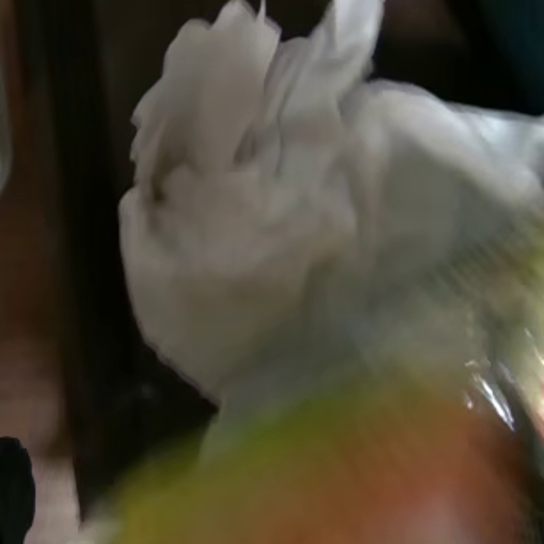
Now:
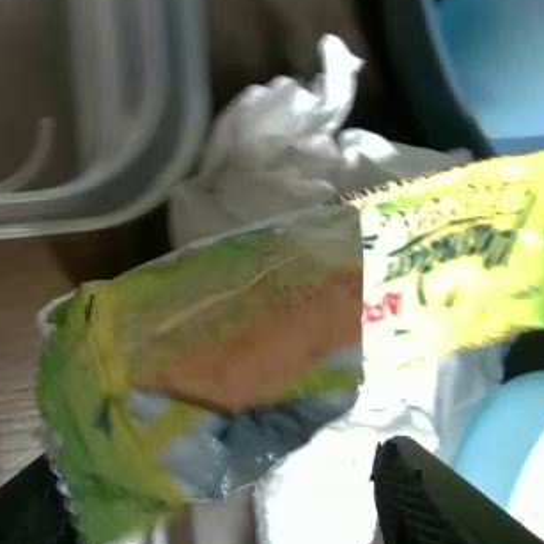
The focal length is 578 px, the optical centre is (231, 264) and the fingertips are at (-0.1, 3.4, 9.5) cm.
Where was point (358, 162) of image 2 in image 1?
[390, 145]
